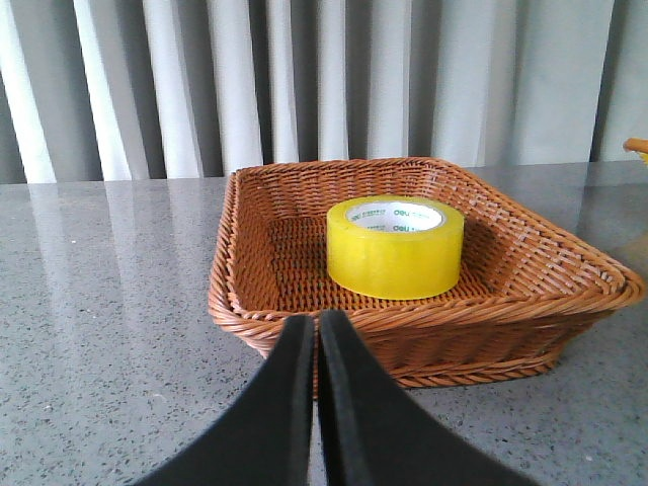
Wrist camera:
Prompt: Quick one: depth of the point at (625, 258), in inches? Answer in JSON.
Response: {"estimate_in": 18}

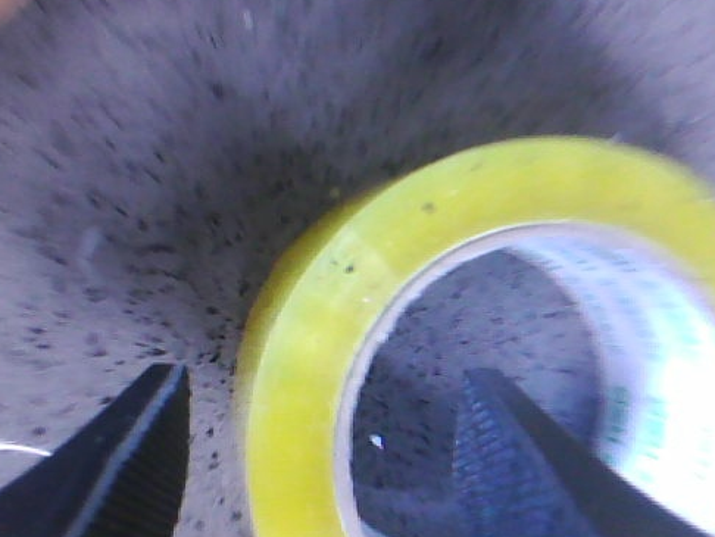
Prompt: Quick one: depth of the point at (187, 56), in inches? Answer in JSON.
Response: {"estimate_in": 6}

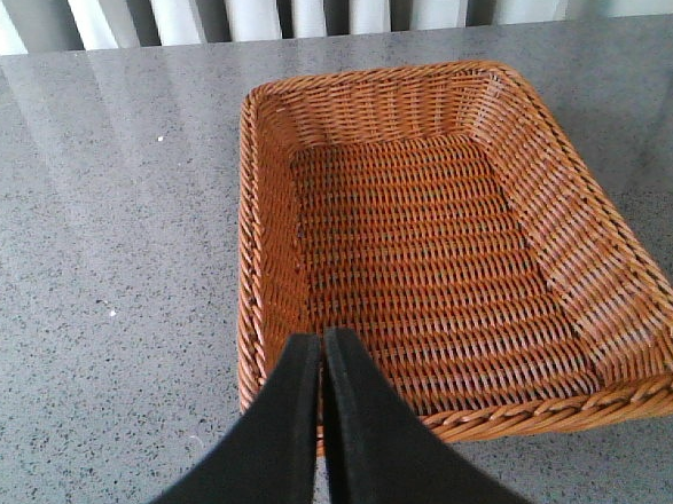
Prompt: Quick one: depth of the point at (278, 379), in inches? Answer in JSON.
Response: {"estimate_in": 4}

